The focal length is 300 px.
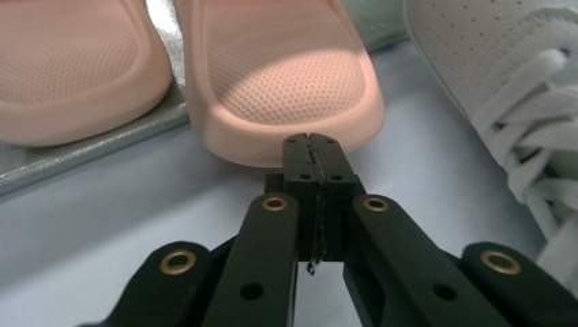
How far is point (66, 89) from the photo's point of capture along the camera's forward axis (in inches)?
5.00

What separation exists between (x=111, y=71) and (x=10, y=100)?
0.040 meters

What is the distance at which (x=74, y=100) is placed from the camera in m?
0.126

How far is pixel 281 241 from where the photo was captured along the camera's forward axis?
0.204 feet

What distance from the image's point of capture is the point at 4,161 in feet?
0.459

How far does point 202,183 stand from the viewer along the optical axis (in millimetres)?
142

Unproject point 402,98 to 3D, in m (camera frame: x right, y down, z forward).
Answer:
(0.070, -0.040, 0.182)

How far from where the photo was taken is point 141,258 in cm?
12.1

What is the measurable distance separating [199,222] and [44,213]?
0.069m

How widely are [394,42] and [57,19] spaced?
0.208 m

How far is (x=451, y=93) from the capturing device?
0.484 ft

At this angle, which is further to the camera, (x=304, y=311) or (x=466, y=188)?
(x=466, y=188)

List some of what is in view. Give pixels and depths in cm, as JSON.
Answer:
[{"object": "white sneaker", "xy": [518, 82], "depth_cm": 10.5}]

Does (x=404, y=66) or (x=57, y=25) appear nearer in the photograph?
(x=57, y=25)

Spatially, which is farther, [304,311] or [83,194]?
[83,194]

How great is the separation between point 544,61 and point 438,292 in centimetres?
9.2

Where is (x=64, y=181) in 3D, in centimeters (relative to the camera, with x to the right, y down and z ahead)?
(-10.7, 0.9, 13.9)

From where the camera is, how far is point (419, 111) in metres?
0.177
